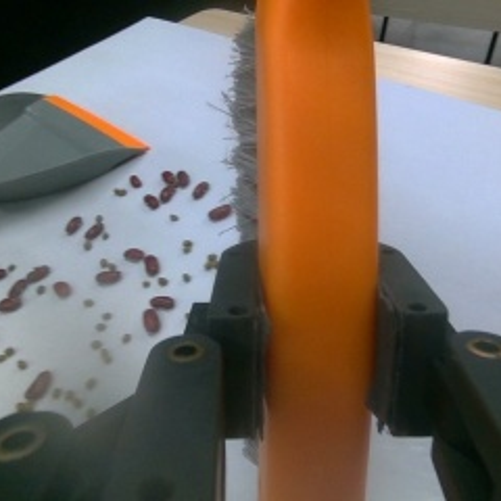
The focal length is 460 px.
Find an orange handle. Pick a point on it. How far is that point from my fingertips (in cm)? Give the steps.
Where the fingertips would meet: at (302, 276), depth ~ 11.2 cm
Orange handle: at (318, 142), depth ~ 8.0 cm
Forward = object depth - fingertip depth = 8.0 - 11.2 = -3.2 cm
Right of the fingertips ~ 0.0 cm
Down from the fingertips ~ -2.5 cm
Straight-line distance = sqrt(forward**2 + right**2 + down**2) = sqrt((-3.2)**2 + 0.0**2 + (-2.5)**2) = 4.1 cm
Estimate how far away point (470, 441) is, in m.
0.061
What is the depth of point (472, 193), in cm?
28.7
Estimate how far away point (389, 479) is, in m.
0.183
